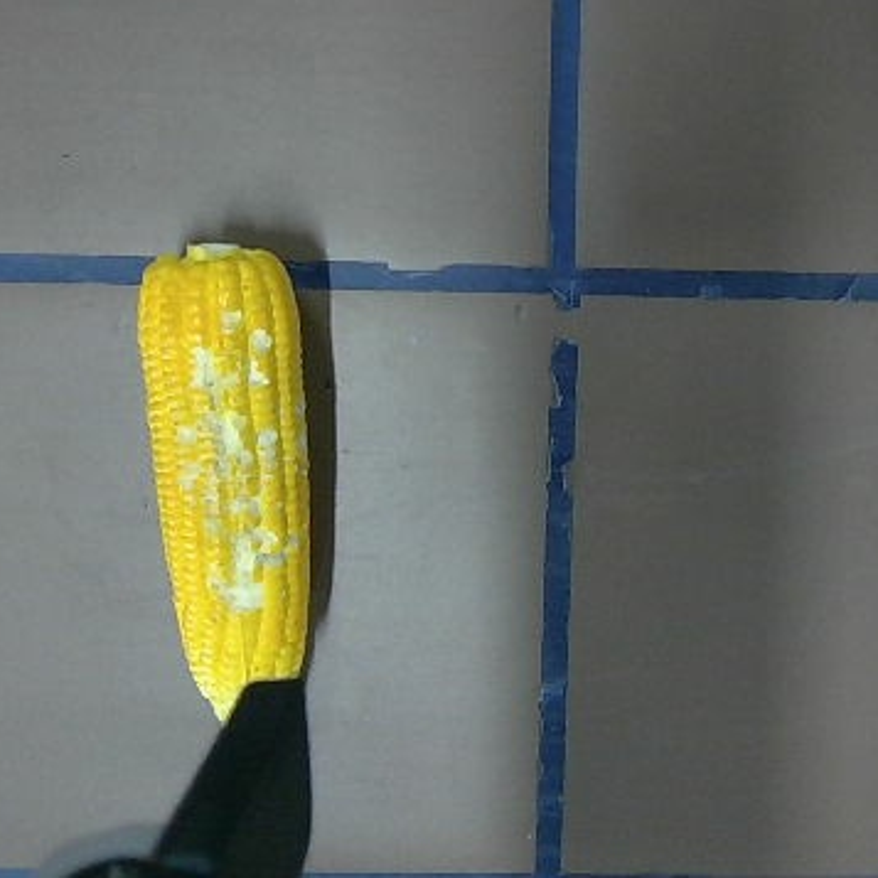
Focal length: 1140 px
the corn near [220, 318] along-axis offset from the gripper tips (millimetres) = 207
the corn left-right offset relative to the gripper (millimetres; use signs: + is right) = -122
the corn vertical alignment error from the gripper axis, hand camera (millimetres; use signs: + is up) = 26
